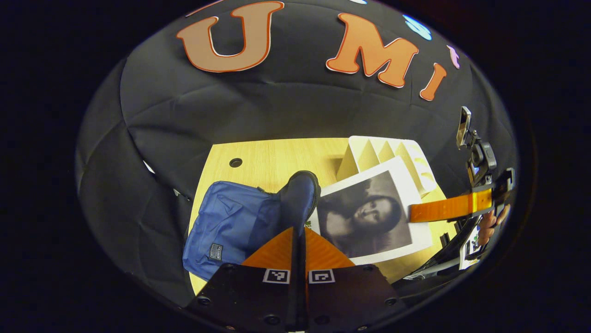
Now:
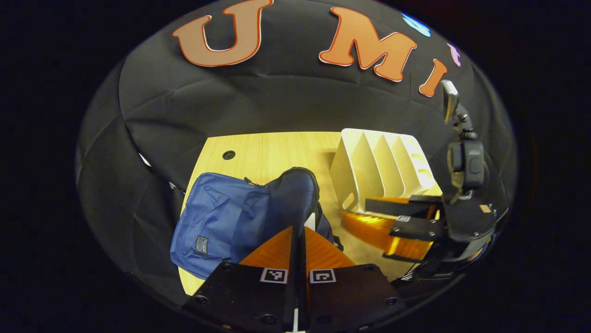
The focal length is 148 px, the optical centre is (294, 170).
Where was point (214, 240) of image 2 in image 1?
[228, 247]
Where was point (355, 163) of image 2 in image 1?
[362, 168]
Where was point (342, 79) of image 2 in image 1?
[347, 87]
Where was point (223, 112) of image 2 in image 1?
[230, 119]
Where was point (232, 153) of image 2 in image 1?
[238, 161]
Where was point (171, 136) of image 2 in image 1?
[176, 142]
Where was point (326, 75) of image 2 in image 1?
[332, 82]
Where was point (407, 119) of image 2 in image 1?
[408, 123]
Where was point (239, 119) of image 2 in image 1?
[246, 126]
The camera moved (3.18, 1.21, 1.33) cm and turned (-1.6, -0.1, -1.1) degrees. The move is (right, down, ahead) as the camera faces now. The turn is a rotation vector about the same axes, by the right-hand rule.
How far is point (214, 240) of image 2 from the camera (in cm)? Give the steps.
Match in image 1: (228, 247)
Lens distortion: too large to triangulate
Estimated depth ≈ 28.7 cm
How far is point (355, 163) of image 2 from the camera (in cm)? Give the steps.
Match in image 1: (362, 168)
Lens distortion: small
Without the rotation = (362, 168) rotated by (1.6, 0.1, 1.1) degrees = (362, 165)
Disparity in x = 362 - 355 = 7 px, too small to triangulate
Estimated depth ≈ 50.9 cm
